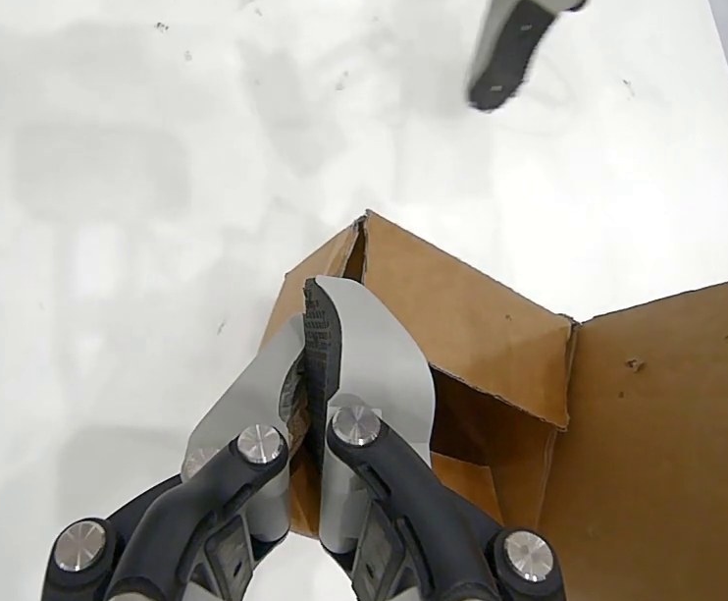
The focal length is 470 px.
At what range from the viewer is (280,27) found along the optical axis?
24.1 cm

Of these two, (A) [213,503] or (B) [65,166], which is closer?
(A) [213,503]

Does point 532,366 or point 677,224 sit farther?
point 677,224

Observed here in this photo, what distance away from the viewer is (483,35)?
0.178 m

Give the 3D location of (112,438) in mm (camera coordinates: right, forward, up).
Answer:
(-106, 182, -58)

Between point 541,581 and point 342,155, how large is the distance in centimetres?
21.4

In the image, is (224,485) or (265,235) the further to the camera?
(265,235)

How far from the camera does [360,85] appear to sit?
0.255 metres

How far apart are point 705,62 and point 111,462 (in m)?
0.511

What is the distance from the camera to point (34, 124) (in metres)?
0.187

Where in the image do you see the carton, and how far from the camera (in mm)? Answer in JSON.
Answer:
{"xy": [469, 352], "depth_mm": 126}

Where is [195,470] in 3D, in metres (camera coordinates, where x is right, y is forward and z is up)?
(-0.031, 0.080, -0.031)

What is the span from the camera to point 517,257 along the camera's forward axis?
0.922ft

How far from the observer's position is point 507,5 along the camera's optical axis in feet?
0.557

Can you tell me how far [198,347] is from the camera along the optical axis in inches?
7.94

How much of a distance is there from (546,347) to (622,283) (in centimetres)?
20.6

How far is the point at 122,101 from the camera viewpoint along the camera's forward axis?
0.203 m

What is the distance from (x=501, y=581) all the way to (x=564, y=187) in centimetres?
28.2
